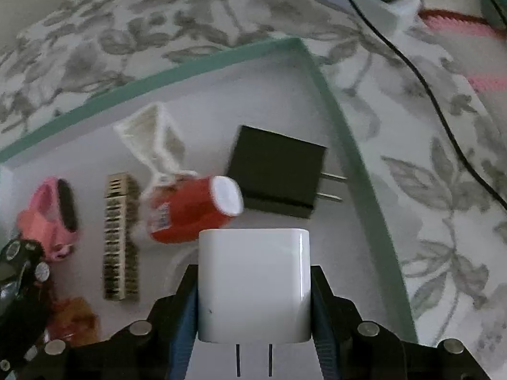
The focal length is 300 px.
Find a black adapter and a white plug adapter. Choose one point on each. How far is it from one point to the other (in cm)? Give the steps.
Black adapter: at (277, 172), depth ~ 15.7 cm
White plug adapter: at (254, 284), depth ~ 9.9 cm
Gap in the image plane ~ 4.5 cm
Depth gap = 15.7 - 9.9 = 5.8 cm
Total distance = sqrt(gap in the image plane**2 + depth gap**2) = sqrt(4.5**2 + 5.8**2) = 7.3 cm
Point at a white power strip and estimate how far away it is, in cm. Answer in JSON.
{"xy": [373, 11], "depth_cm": 20.4}
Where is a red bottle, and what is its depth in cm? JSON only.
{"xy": [193, 210], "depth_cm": 13.8}
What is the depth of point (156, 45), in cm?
24.1
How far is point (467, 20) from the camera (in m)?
0.23
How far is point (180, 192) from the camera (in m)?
0.14
